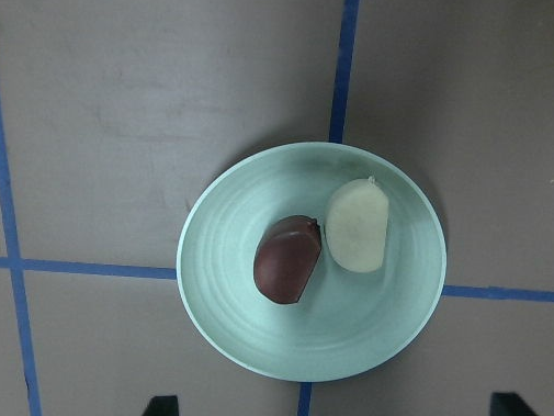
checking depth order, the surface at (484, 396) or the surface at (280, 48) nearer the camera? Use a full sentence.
Of the surface at (484, 396) and the surface at (280, 48), the shallower in depth is the surface at (280, 48).
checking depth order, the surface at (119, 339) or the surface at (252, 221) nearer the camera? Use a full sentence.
Of the surface at (119, 339) and the surface at (252, 221), the shallower in depth is the surface at (252, 221).
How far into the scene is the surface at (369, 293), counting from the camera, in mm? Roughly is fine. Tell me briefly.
The surface at (369, 293) is at a depth of 408 millimeters.
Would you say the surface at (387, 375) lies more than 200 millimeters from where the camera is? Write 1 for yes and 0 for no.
1
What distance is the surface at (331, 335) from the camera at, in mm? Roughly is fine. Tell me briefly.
The surface at (331, 335) sits 419 millimeters from the camera.
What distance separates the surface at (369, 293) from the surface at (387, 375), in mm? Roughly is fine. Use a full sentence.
The real-world distance between the surface at (369, 293) and the surface at (387, 375) is approximately 96 millimeters.
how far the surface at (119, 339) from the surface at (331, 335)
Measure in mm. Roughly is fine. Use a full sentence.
The actual distance between the surface at (119, 339) and the surface at (331, 335) is close to 184 millimeters.
